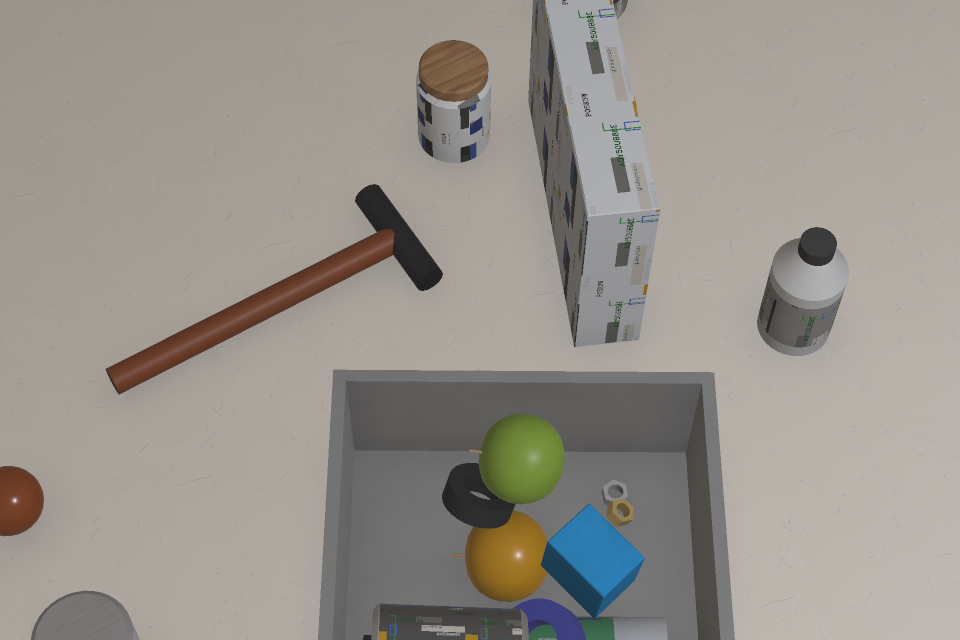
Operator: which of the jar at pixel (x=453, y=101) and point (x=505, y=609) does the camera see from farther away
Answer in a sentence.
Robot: I think the jar at pixel (x=453, y=101).
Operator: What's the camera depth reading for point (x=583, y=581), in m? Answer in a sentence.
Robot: That's 1.29 meters.
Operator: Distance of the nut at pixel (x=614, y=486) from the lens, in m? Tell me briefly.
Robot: Maybe 1.43 meters.
